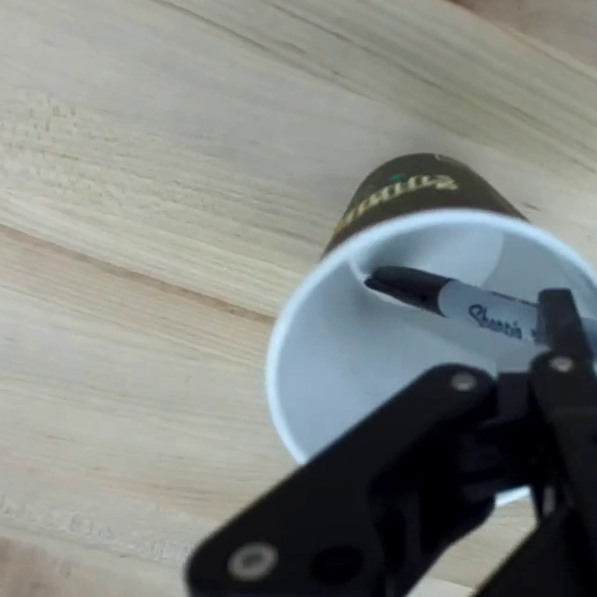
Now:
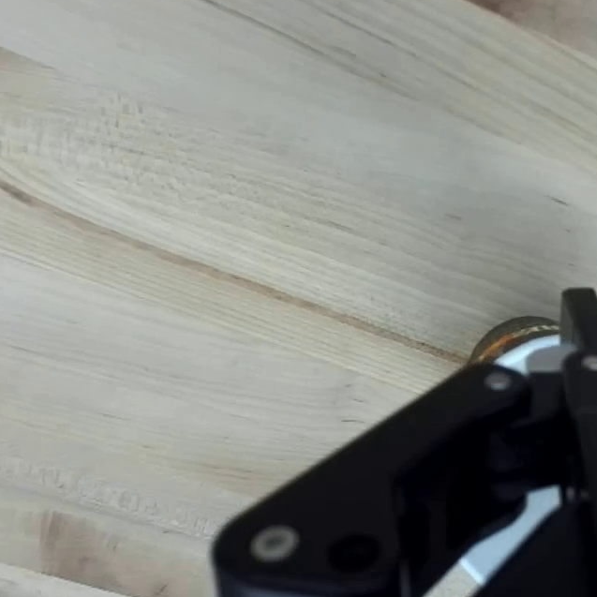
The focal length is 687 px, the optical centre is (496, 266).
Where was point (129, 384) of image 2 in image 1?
[75, 404]
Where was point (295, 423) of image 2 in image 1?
[254, 442]
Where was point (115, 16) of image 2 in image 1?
[40, 10]
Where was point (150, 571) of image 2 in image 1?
[106, 596]
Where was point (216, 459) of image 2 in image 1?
[172, 481]
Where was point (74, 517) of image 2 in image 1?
[22, 543]
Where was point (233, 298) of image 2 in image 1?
[183, 312]
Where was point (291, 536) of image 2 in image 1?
on the gripper
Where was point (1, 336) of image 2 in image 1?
out of view
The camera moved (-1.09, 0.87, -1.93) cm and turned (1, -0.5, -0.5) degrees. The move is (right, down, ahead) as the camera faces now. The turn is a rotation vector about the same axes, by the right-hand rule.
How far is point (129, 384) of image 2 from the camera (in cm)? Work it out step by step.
Match in image 1: (75, 404)
Lens distortion: small
Without the rotation = (75, 404) rotated by (-1, 0.5, 0.5) degrees = (80, 412)
Shift in x = 80 - 129 = -49 px
Pixels from centre = 80 - 496 = -416 px
Depth = (focal length * move right - pixels from centre * move ahead) / shift = (687 * (-1.09) - (-416) * (-1.93)) / (-49) = (-748.83 - 802.88) / (-49) = -1551.71 / (-49) = 31.7 cm
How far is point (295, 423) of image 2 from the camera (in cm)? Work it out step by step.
Match in image 1: (254, 442)
Lens distortion: small
Without the rotation = (254, 442) rotated by (-1, 0.5, 0.5) degrees = (258, 452)
Shift in x = 258 - 295 = -37 px
Pixels from centre = 258 - 496 = -238 px
Depth = (focal length * move right - pixels from centre * move ahead) / shift = (687 * (-1.09) - (-238) * (-1.93)) / (-37) = (-748.83 - 459.34) / (-37) = -1208.17 / (-37) = 32.7 cm
